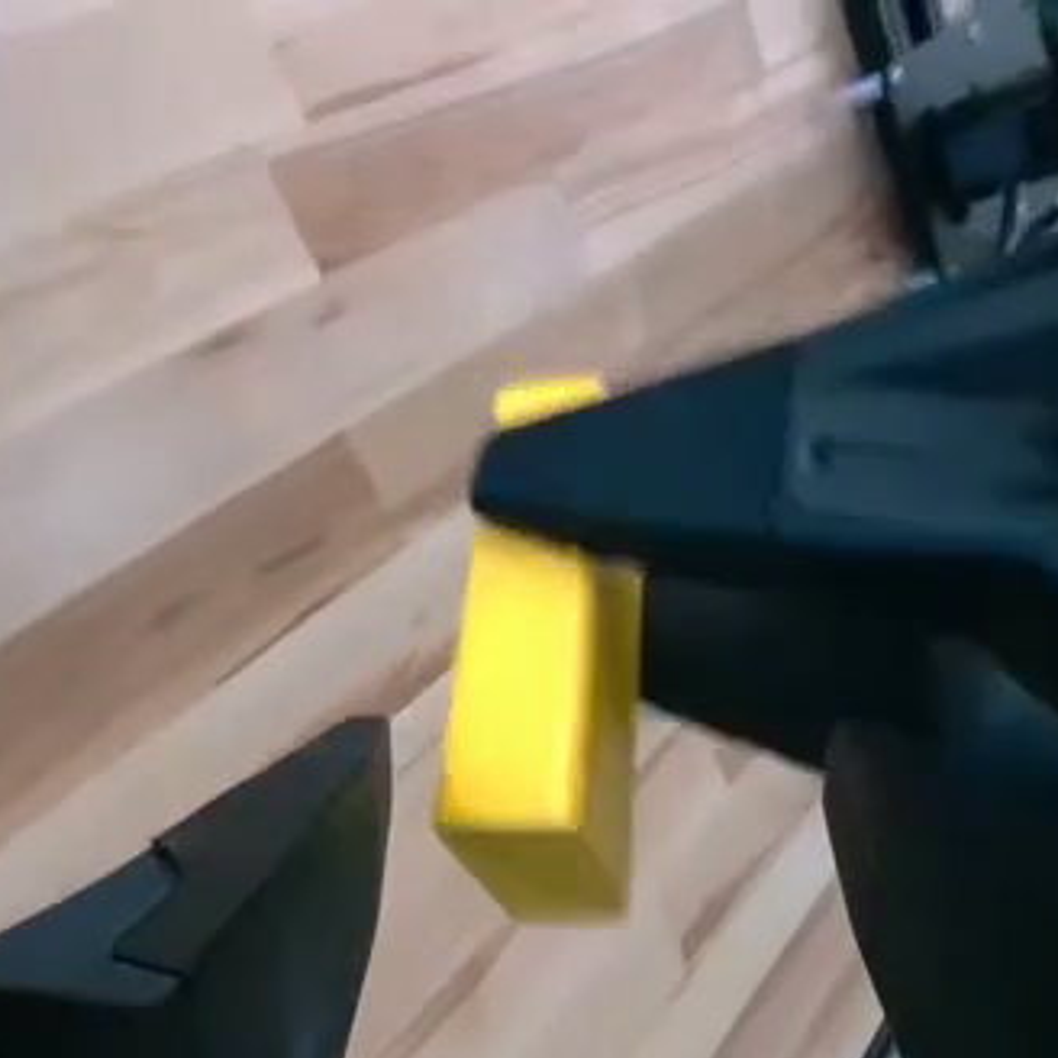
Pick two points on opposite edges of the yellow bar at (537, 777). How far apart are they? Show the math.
Actual span ≈ 4.3 cm
Edges: (527, 916), (555, 546)
Span in the image = √((555 − 527)² + (916 − 546)²) = 371 px
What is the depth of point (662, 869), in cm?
43.5
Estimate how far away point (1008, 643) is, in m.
0.099
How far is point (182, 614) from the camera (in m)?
0.300
